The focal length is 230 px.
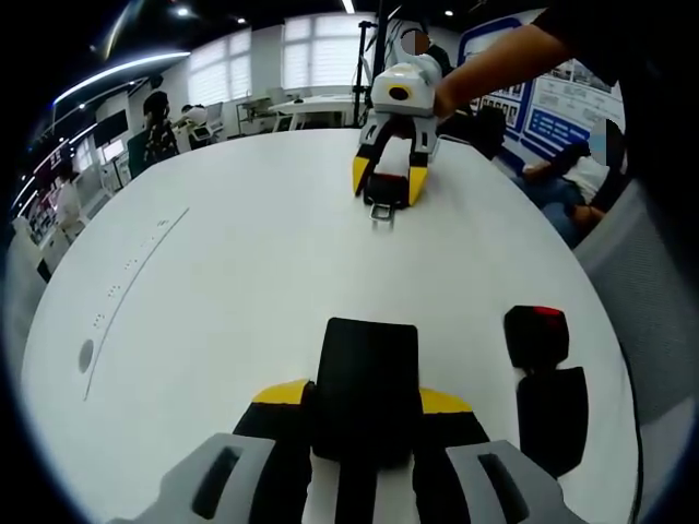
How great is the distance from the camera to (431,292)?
0.176 meters

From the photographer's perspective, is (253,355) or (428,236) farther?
(428,236)

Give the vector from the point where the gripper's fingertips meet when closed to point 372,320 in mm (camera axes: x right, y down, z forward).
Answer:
(5, -31, 42)

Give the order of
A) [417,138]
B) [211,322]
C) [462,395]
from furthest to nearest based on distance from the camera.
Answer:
[417,138] → [211,322] → [462,395]

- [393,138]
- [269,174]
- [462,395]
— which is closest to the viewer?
[462,395]

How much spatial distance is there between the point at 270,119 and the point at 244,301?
13.904ft

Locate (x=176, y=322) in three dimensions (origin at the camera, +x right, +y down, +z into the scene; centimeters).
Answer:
(-15.1, 3.4, 14.4)

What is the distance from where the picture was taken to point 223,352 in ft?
0.439

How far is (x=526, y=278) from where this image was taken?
191 mm

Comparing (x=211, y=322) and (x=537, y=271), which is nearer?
(x=211, y=322)

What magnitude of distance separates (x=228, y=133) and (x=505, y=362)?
4.642m

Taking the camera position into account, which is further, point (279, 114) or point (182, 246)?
point (279, 114)

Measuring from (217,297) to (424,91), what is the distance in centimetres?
30.9

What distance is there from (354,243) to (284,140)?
450mm

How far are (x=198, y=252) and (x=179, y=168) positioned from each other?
0.462 m

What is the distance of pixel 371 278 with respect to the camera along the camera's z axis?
18.3 centimetres

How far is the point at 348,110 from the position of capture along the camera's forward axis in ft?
4.441

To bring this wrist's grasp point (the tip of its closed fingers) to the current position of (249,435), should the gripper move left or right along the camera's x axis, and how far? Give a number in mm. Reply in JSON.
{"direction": "left", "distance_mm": 43}

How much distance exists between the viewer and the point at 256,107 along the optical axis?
2.813 m

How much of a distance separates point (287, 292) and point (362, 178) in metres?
0.168

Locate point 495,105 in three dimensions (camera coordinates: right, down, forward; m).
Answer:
(1.588, -2.068, 1.788)

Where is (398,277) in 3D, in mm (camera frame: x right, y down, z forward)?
(30, -2, 184)

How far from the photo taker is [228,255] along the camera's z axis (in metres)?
0.196

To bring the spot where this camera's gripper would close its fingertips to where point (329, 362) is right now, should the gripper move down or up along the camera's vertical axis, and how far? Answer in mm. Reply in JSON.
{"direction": "up", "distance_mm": 20}

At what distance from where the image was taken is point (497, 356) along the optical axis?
5.47 inches

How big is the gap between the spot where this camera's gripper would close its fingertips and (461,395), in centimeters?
6.1

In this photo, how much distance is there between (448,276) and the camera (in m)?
0.188
